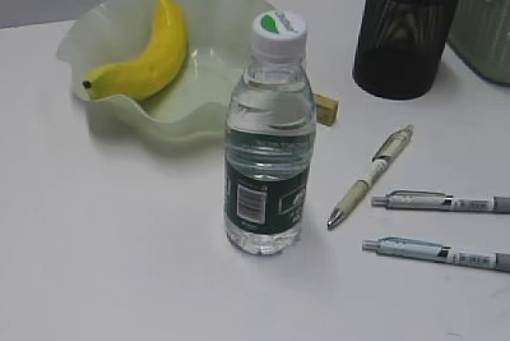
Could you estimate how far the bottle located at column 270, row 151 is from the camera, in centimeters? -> 38.9 cm
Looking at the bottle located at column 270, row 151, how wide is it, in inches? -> 2.3 in
